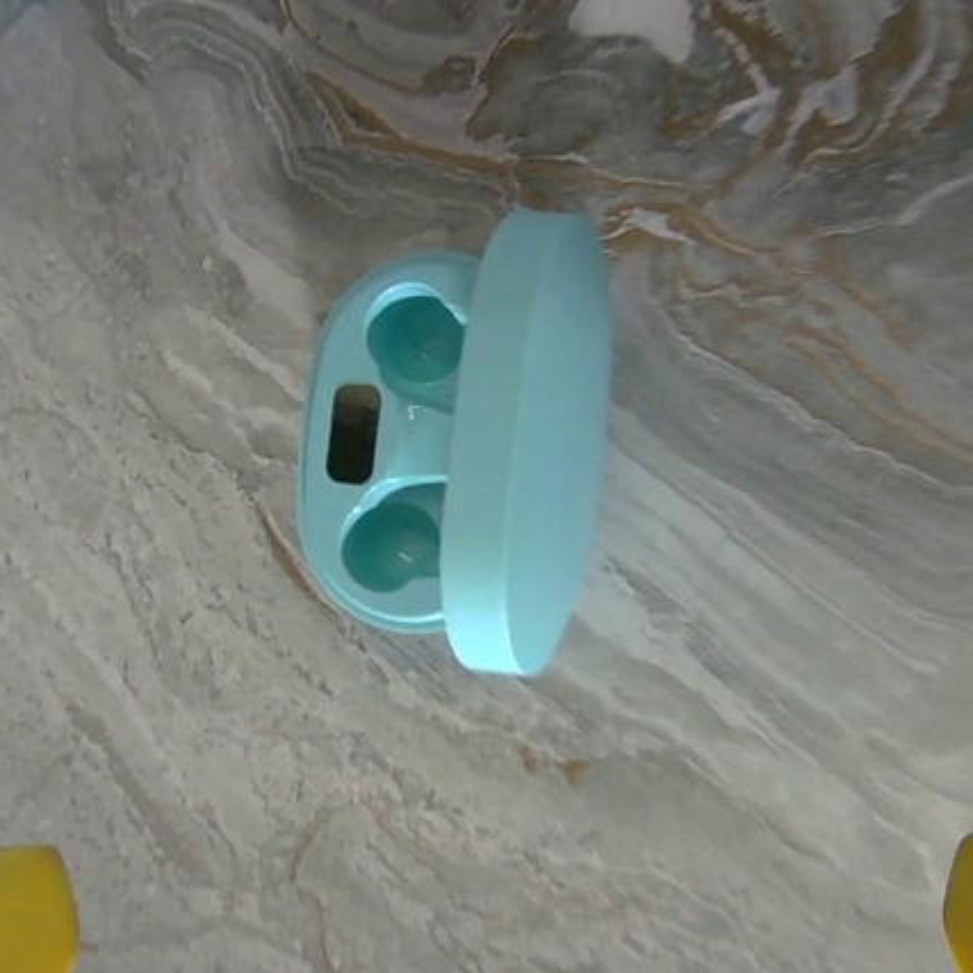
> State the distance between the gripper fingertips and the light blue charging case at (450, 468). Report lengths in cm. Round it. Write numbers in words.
five centimetres
